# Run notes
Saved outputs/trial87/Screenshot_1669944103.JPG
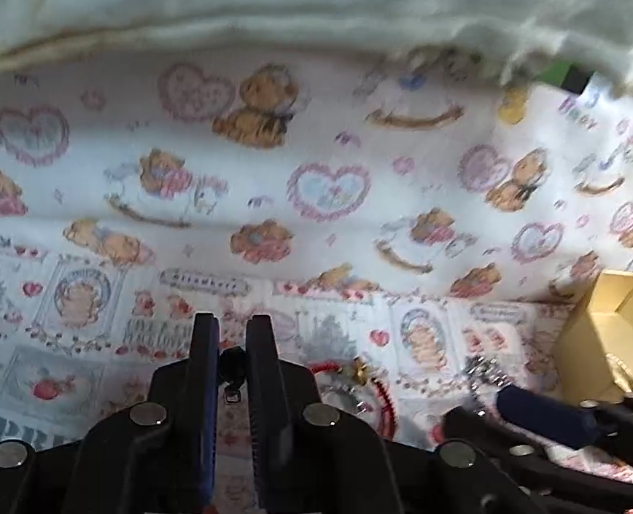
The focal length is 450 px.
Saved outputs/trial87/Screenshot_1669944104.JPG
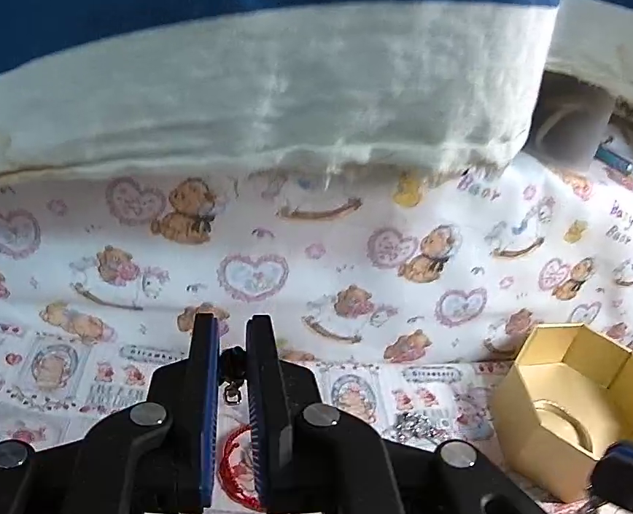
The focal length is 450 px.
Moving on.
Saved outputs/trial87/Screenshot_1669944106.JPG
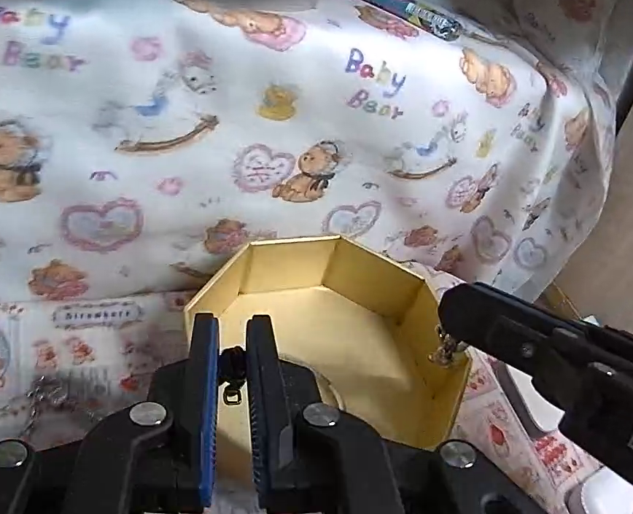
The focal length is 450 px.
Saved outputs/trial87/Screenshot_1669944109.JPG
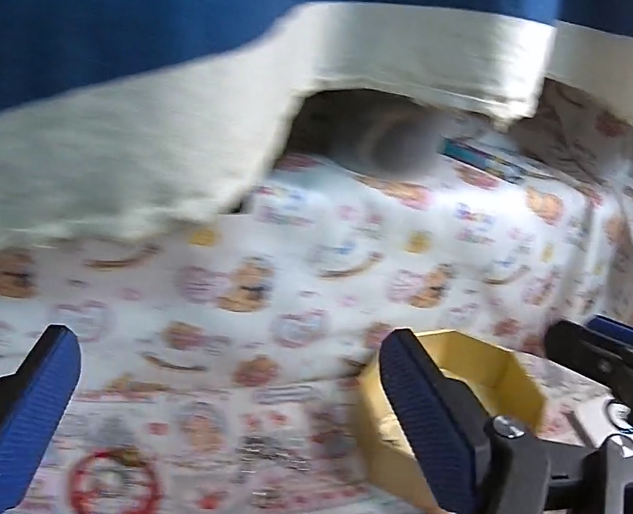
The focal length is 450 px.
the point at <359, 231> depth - 253 mm
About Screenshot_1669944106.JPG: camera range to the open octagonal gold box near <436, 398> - 208 mm
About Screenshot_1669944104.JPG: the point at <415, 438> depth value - 239 mm
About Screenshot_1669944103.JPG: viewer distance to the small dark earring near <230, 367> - 116 mm
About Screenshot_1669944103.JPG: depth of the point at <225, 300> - 211 mm
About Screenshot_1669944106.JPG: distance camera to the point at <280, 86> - 158 mm
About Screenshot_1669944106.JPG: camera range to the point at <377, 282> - 232 mm
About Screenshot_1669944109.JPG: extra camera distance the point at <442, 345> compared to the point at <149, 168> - 202 mm
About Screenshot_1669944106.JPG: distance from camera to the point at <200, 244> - 207 mm
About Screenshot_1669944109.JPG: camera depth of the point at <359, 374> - 323 mm
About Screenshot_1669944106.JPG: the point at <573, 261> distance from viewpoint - 335 mm
